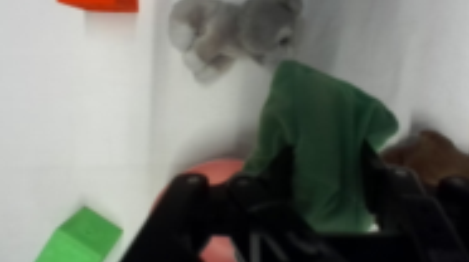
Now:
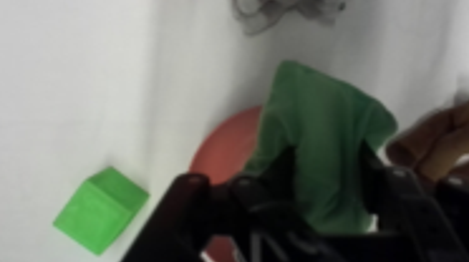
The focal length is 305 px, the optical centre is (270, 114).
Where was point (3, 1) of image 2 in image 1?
out of view
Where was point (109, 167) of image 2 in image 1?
[83, 207]
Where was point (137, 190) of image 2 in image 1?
[110, 228]
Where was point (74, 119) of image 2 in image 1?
[46, 165]
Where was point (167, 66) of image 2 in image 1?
[128, 114]
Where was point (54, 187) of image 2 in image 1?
[35, 226]
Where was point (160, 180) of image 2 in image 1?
[131, 217]
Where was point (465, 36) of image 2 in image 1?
[418, 74]
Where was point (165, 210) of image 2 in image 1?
on the gripper
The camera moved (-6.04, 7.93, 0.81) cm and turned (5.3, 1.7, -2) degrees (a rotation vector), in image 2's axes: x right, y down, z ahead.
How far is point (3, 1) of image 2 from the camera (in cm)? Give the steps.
Same point in image 1: out of view, so can't triangulate
Depth by eye ≈ 33.0 cm
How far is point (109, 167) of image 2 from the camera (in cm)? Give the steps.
Same point in image 1: (83, 207)
Lens distortion: small
Without the rotation = (83, 207) rotated by (-5.3, -1.7, 2) degrees = (60, 234)
Shift in y = 234 - 167 = 67 px
Pixels from centre = 234 - 114 = 120 px
Depth = (focal length * move down - pixels from centre * move ahead) / shift = (305 * 7.93 - 120 * 0.81) / 67 = (2418.65 - 97.2) / 67 = 2321.45 / 67 = 34.6 cm
